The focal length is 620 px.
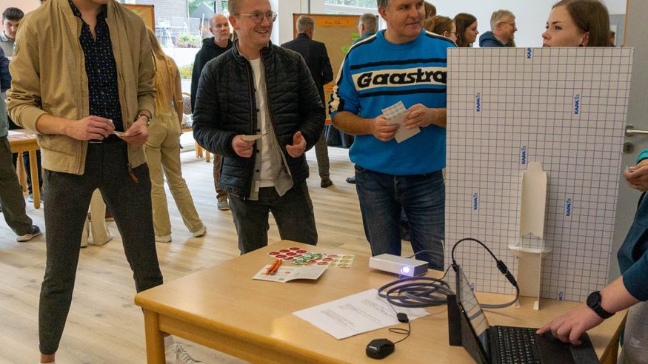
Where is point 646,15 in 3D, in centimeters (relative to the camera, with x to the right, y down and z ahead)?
(124, -64, 237)

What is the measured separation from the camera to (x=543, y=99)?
4.54 ft

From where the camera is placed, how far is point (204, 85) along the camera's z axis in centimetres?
243

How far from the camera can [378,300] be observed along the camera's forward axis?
1.49 meters

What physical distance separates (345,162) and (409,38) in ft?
18.1

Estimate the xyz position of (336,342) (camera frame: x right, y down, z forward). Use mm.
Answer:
(26, 331, 1273)

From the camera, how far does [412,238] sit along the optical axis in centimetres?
232

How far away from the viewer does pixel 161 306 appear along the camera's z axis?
1.48 meters

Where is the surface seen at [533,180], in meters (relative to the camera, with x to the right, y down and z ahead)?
(0.48, 0.00, 1.40)

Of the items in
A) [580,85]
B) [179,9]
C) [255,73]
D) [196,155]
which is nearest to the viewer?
[580,85]

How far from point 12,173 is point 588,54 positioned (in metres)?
4.09

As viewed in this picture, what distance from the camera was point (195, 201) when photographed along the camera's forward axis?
562 cm

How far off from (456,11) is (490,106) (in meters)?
14.0

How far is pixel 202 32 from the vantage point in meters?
9.52

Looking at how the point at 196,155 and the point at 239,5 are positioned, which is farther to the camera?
the point at 196,155

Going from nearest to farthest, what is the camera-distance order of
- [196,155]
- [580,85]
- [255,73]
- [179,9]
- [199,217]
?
[580,85], [255,73], [199,217], [196,155], [179,9]

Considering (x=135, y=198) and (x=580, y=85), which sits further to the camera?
(x=135, y=198)

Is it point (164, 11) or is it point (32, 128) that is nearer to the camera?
point (32, 128)

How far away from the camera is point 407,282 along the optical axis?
1.55m

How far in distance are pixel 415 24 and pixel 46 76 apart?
125 centimetres

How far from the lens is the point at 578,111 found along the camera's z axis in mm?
1360

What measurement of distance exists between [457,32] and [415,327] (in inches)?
146

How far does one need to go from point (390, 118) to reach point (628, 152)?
1.08 metres
